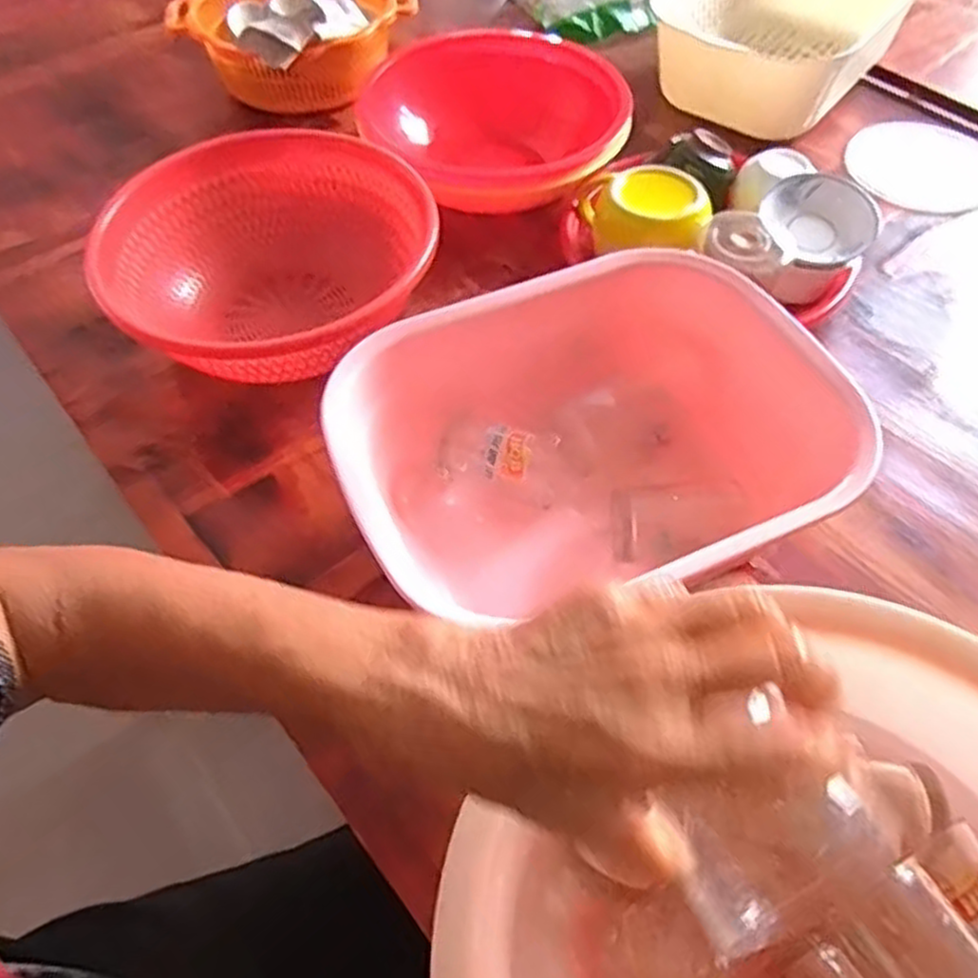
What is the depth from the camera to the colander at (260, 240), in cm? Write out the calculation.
Edges: (83, 257), (435, 255)
Physical size across the view ≈ 28.6 cm
Size in the image = sqrt((435 - 83)^2 + (257 - 255)^2) = 352 px
Focal length ≈ 770 px
Distance = focal length * physical size / size in the image = 770 * 28.6 / 352 = 62.6 cm
